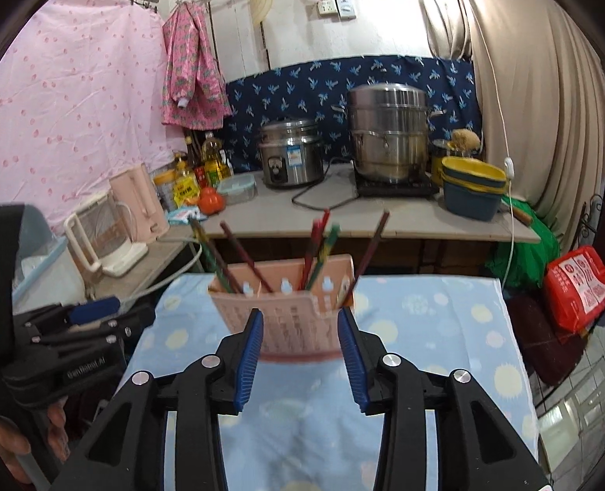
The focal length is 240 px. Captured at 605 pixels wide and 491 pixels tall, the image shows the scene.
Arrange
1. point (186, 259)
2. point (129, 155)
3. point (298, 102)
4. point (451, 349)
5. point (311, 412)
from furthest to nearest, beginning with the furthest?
point (298, 102) → point (129, 155) → point (186, 259) → point (451, 349) → point (311, 412)

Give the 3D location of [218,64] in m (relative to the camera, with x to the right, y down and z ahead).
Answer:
(-0.397, -0.877, 0.862)

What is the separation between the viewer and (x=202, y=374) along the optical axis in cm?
6.6

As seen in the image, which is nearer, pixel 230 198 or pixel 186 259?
pixel 186 259

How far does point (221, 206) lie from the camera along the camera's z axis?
0.809 metres

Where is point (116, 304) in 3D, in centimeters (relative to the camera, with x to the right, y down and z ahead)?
(-17.9, 5.4, 17.6)

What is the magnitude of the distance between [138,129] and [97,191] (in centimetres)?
35.5

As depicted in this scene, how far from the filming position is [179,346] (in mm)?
385

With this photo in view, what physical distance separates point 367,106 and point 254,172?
775 mm

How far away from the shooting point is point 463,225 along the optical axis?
1.835 feet

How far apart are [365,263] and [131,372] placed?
46.6 centimetres

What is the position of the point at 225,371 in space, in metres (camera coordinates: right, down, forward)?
(-0.027, 0.044, 0.073)

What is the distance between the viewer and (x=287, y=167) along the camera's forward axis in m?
0.845

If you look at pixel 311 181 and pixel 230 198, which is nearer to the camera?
pixel 230 198

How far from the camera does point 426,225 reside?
1.906 ft

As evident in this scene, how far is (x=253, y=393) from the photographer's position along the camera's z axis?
298mm

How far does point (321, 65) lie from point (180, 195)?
81.0cm

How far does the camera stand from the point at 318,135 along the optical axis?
863mm

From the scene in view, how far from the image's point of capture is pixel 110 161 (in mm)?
656

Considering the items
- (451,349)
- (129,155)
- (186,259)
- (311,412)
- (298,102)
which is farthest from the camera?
(298,102)

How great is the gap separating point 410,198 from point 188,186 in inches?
31.83

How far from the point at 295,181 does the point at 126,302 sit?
687mm

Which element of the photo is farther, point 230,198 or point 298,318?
point 230,198
